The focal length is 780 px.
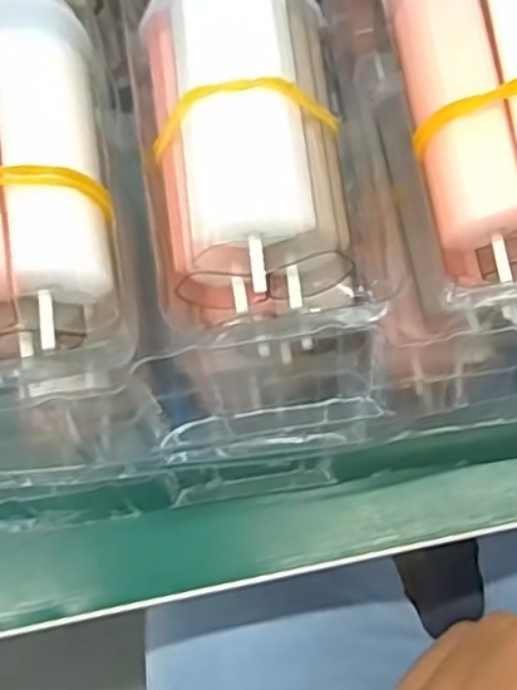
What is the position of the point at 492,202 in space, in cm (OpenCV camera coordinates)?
(4.6, -2.8, 14.9)

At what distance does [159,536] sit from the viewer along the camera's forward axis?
0.756 feet

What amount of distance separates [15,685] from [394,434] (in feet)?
2.737

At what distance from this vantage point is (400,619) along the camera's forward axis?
40.4 cm

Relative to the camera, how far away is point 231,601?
0.380m

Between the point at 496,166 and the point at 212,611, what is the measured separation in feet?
0.962

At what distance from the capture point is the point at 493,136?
0.476 feet

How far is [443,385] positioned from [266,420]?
46mm

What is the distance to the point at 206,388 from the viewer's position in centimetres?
18.6

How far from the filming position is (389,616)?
398mm

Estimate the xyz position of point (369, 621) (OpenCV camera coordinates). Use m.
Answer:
(0.057, 0.140, 0.384)

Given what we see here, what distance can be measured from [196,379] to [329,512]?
0.238 feet

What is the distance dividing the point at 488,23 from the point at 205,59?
55 mm

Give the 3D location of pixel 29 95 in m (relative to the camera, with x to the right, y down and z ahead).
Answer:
(-0.043, -0.047, 0.157)

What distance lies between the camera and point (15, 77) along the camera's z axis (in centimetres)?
15.8

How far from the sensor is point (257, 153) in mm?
148

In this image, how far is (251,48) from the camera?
0.516 feet
